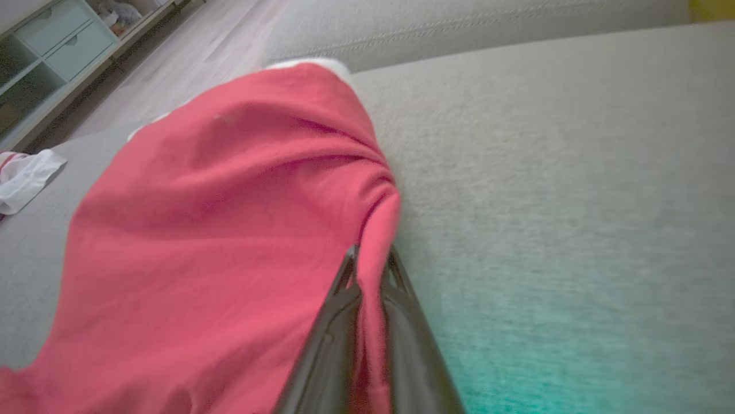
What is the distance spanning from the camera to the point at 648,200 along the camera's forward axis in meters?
0.11

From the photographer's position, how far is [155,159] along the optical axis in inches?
4.14

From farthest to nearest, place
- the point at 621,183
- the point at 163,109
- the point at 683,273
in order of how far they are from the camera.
the point at 163,109 → the point at 621,183 → the point at 683,273

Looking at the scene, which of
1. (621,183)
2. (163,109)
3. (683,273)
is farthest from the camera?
(163,109)

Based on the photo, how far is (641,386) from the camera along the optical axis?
0.261 feet

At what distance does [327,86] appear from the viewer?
115mm

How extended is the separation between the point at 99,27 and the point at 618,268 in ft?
8.44

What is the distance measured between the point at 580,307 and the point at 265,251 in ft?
0.37

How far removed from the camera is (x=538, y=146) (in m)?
0.14

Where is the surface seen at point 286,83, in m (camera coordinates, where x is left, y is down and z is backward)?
(0.033, -0.059, -0.113)

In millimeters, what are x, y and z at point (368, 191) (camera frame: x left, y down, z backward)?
(0, -14, -102)

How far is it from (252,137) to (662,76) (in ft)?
0.70

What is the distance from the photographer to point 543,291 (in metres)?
0.10

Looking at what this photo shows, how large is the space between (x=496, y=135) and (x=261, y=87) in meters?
0.12

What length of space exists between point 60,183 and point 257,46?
1.40m

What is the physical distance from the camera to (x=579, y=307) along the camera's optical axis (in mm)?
94

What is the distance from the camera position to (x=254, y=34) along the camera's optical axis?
1475mm

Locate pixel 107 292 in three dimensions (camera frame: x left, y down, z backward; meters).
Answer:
(0.099, 0.024, -0.104)

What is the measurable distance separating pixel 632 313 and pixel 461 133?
0.11 meters

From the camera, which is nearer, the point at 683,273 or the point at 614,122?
the point at 683,273

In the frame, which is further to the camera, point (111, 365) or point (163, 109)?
point (163, 109)

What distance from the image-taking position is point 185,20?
212.0 cm

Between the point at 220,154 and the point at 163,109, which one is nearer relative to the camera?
the point at 220,154
